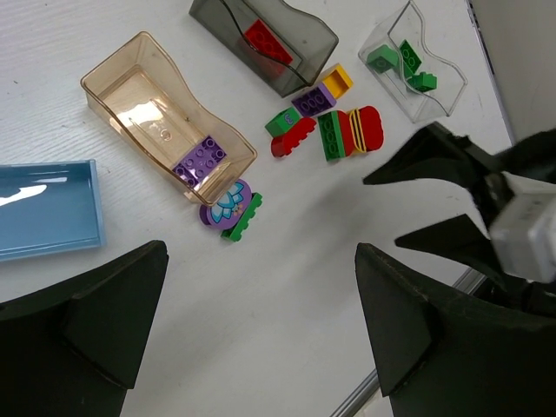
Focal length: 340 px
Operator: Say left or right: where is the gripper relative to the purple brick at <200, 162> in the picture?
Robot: Right
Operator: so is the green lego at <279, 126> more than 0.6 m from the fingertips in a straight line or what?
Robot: No
